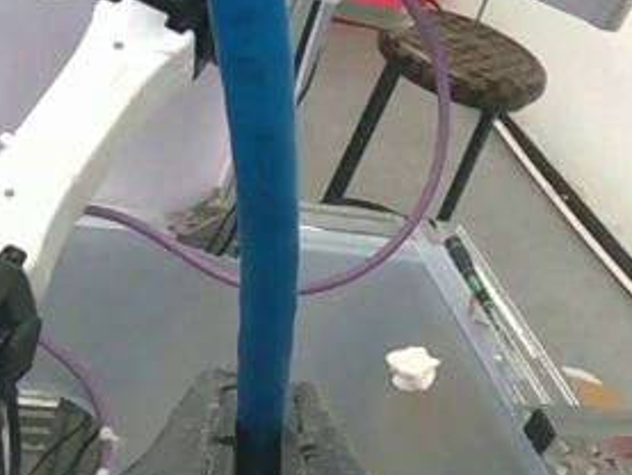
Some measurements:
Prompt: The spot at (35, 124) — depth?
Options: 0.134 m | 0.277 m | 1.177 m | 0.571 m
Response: 0.571 m

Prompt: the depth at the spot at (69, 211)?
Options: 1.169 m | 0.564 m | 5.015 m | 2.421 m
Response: 0.564 m

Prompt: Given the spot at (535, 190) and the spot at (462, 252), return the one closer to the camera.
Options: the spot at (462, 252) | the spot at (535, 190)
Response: the spot at (462, 252)

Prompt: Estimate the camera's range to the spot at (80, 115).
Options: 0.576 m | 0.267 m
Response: 0.576 m

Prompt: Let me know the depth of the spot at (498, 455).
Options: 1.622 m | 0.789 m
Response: 0.789 m

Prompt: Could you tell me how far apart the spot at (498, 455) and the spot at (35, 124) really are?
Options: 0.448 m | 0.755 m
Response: 0.448 m

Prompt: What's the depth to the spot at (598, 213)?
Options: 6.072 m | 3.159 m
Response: 3.159 m

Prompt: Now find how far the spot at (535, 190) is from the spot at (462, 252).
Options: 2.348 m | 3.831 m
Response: 2.348 m

